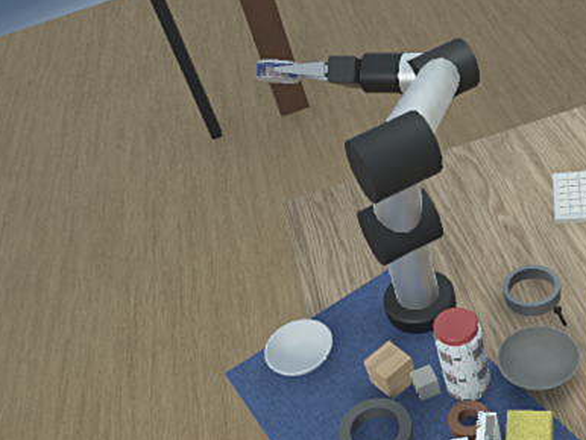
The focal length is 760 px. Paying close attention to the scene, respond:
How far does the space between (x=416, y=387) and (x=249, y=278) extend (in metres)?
1.689

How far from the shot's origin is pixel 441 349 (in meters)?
1.046

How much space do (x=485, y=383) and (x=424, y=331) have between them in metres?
0.163

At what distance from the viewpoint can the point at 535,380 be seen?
3.596ft

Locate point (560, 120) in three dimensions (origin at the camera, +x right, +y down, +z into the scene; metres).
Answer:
(0.556, -0.207, 1.551)

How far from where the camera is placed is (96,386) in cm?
258.5

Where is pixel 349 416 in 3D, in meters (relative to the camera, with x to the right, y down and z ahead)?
(0.085, 0.297, 1.123)

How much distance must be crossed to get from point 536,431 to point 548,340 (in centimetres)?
17.9

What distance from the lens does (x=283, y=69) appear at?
1436 mm

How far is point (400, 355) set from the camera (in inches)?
45.08

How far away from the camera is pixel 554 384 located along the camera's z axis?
1069 millimetres

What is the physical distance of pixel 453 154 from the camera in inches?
61.88

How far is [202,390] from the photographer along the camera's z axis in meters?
2.428

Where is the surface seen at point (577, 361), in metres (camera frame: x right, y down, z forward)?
(0.417, 0.207, 1.070)

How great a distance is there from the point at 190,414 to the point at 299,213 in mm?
1066

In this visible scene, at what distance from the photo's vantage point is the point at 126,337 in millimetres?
2724
